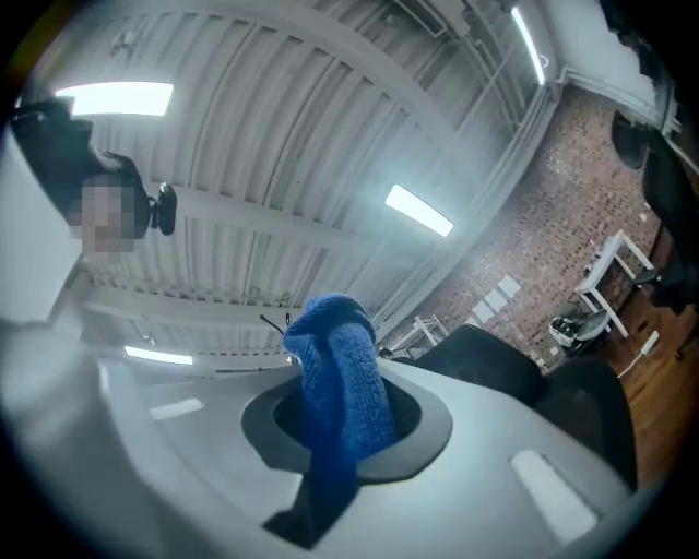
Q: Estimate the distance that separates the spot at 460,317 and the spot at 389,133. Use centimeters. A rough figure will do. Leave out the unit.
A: 265
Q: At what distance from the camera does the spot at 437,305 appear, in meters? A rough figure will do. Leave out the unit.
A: 2.64
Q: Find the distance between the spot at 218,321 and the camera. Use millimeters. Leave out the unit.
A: 1854
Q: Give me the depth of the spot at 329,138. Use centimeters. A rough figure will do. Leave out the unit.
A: 123
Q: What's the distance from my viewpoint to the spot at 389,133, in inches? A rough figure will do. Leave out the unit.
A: 53
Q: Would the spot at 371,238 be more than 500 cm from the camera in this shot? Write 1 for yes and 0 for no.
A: 0
